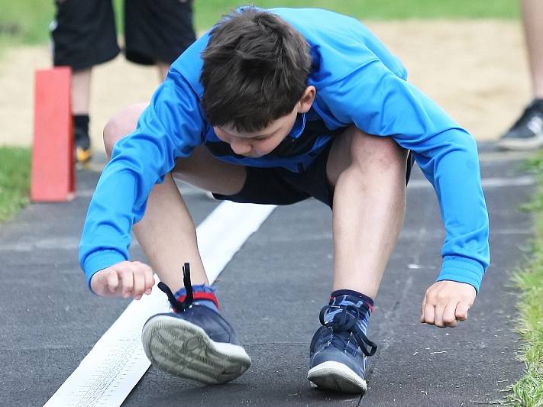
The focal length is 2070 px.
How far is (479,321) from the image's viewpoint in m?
5.40

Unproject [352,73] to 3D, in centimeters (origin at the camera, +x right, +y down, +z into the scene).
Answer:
(18, -29, 454)

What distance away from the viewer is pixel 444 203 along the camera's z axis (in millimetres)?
4420

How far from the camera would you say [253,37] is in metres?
4.30

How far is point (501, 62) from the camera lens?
16.8m

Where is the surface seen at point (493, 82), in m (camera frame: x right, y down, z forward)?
(1.66, -0.91, 15.45)

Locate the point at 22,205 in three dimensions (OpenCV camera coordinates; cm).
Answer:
(-102, 1, 848)

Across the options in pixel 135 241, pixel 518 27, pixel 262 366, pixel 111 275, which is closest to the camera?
pixel 111 275

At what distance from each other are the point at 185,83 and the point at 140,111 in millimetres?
299

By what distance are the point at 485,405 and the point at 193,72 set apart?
1.00m

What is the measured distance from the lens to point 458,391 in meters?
4.42

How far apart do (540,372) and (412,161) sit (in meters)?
0.76

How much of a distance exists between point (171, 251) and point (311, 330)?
818 mm

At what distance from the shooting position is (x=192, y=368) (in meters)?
4.41

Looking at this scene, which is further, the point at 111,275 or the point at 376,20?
the point at 376,20

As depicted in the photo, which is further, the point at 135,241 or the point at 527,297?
the point at 135,241

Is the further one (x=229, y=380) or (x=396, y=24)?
(x=396, y=24)

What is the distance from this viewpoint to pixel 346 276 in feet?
14.8

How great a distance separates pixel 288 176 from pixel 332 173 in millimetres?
231

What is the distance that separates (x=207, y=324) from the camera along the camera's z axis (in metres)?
4.43

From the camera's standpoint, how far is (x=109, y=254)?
4.13m

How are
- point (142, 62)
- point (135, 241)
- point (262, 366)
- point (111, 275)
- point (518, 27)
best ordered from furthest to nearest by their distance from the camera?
point (518, 27) > point (142, 62) > point (135, 241) > point (262, 366) > point (111, 275)

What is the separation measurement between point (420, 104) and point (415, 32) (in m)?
14.4
